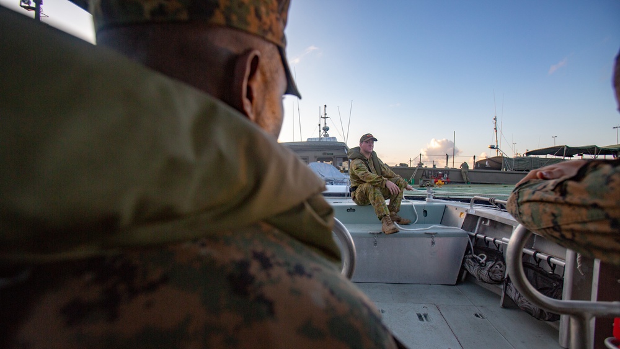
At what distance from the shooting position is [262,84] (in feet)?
1.79

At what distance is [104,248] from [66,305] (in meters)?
0.10

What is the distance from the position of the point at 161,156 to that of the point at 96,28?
38cm

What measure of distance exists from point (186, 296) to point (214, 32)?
412 millimetres

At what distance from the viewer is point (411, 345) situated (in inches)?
85.6

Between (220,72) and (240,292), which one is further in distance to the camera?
(220,72)

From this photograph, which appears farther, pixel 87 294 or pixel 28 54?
pixel 87 294

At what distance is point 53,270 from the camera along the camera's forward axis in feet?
1.21

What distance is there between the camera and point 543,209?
74 centimetres

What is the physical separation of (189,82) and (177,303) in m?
0.34

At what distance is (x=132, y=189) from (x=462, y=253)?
3.64m

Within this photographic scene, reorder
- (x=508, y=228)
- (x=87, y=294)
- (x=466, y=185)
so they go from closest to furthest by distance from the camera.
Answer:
1. (x=87, y=294)
2. (x=508, y=228)
3. (x=466, y=185)

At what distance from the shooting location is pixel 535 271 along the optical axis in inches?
92.4

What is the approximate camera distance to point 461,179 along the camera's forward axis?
12.3 m

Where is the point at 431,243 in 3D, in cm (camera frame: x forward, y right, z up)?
(326, 138, -79)

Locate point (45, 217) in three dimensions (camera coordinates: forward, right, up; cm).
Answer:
(26, -23, -4)

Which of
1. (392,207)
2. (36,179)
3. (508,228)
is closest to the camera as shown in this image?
(36,179)

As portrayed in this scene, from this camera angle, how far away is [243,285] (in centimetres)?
37

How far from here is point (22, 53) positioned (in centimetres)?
28

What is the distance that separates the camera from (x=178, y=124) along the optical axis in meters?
0.31

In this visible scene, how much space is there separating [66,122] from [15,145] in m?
0.04

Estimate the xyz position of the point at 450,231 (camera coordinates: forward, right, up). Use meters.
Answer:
(3.29, 1.61, -0.66)

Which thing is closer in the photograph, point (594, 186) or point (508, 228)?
point (594, 186)
